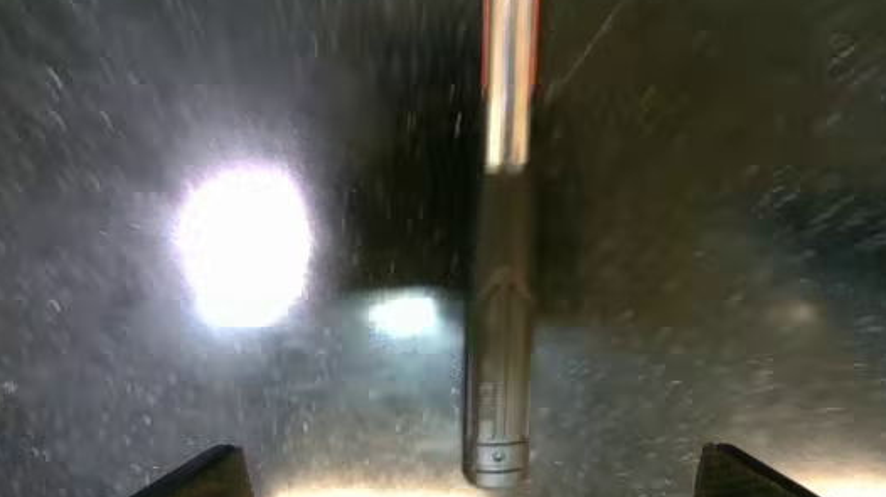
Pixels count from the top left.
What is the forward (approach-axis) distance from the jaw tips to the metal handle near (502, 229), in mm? 80 millimeters.
